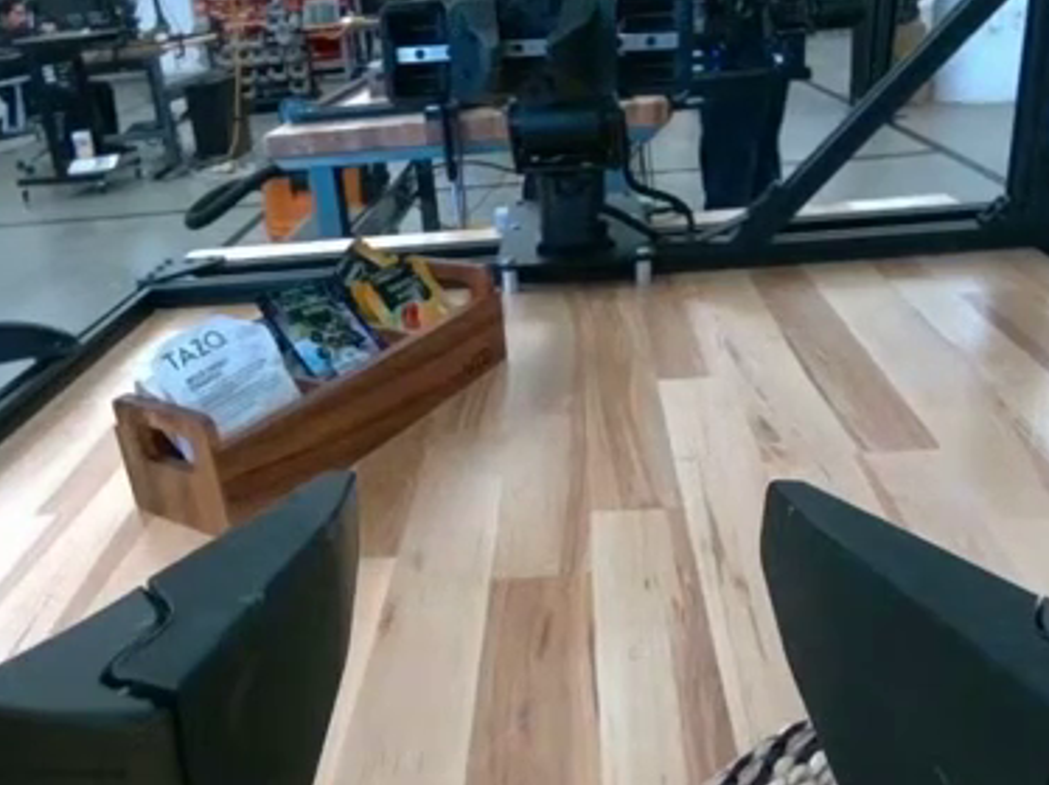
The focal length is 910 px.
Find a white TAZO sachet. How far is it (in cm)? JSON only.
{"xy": [220, 374], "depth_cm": 45.6}
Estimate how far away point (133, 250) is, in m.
3.561
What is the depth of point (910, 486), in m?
0.412
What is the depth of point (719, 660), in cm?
32.7
